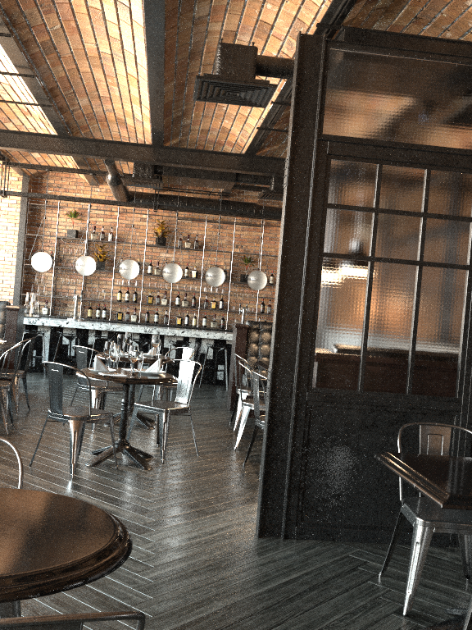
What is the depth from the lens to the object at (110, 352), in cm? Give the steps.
Opposite edges: (108, 340), (110, 368)
True size parallel to the image plane: about 24.0 cm
Apparent size = sqrt((110 - 108)^2 + (368 - 340)^2) = 28 px
Focal length: about 730 px
Distance from the camera = focal length * true size / apparent size = 730 * 24.0 / 28 = 625.7 cm
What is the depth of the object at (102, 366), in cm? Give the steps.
Opposite edges: (96, 355), (114, 371)
True size parallel to the image plane: about 20.4 cm
Apparent size = sqrt((114 - 96)^2 + (371 - 355)^2) = 24 px
Distance from the camera = focal length * true size / apparent size = 730 * 20.4 / 24 = 620.5 cm
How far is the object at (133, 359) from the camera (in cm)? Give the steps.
Opposite edges: (131, 342), (136, 371)
True size parallel to the image plane: about 23.8 cm
Apparent size = sqrt((136 - 131)^2 + (371 - 342)^2) = 29 px
Distance from the camera = focal length * true size / apparent size = 730 * 23.8 / 29 = 599.1 cm
